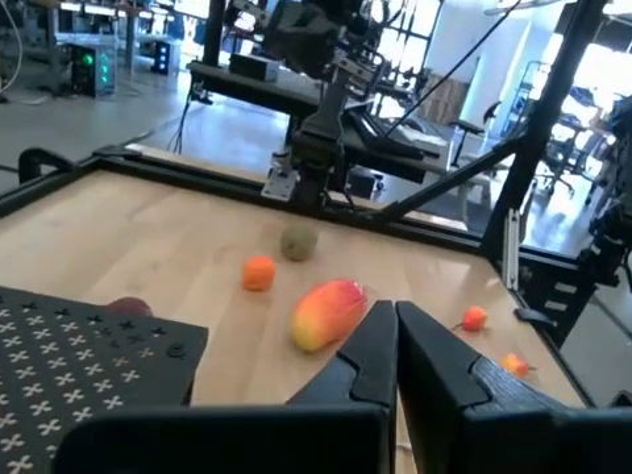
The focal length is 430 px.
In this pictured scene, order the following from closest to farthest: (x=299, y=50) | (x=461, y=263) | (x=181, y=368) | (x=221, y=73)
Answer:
(x=181, y=368)
(x=299, y=50)
(x=461, y=263)
(x=221, y=73)

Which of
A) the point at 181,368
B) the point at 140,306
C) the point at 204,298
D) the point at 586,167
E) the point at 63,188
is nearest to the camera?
the point at 181,368

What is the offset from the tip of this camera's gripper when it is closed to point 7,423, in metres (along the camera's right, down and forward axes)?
(-0.134, 0.049, 0.059)

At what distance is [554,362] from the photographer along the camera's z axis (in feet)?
1.713

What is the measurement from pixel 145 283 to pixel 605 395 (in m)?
2.261

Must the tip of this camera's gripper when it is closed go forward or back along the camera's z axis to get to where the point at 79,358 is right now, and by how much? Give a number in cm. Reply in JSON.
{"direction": "forward", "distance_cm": 9.4}

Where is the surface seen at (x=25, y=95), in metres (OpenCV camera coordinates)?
(-2.632, -1.289, 4.099)

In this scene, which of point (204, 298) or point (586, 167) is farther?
point (586, 167)

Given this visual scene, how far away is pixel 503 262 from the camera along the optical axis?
73.4 centimetres

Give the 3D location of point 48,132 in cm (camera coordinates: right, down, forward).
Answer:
(-202.9, -79.6, 341.0)

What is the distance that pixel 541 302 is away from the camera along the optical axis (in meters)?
0.818

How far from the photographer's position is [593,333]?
8.064 ft

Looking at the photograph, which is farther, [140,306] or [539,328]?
[539,328]

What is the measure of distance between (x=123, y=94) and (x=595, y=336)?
514.7cm

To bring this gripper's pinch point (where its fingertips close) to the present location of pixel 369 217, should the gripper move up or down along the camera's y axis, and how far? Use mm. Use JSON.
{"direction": "up", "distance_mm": 55}

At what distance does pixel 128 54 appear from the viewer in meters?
5.484

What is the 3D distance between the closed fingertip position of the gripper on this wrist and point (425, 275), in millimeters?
585

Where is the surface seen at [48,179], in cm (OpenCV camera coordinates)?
(-38.9, -8.3, 65.3)

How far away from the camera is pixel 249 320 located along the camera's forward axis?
0.477m

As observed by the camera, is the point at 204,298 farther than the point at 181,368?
Yes

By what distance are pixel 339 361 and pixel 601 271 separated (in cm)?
92.8

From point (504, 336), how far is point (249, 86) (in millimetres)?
955

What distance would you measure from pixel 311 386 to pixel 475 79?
5.555m

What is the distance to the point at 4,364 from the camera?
191 millimetres

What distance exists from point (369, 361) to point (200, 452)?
1.54 inches

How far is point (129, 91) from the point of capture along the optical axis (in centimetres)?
516.1

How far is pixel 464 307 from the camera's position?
602mm
